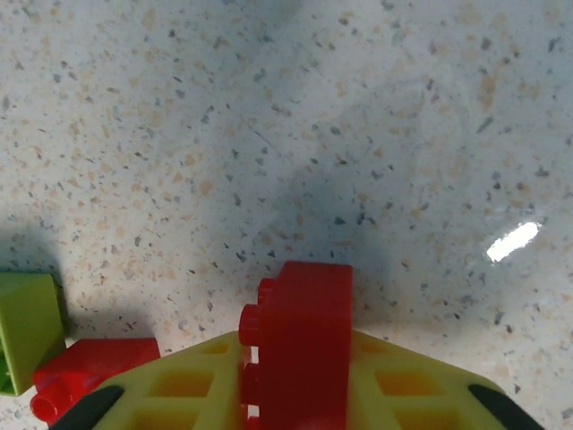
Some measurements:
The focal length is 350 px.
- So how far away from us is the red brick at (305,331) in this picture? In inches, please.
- 2.8 inches.
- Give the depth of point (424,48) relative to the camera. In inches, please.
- 3.3 inches.
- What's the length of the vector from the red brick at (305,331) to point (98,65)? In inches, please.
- 3.7 inches.
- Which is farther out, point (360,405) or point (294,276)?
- Point (294,276).
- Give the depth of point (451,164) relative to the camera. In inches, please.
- 3.4 inches.
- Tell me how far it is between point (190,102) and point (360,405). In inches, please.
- 3.3 inches.
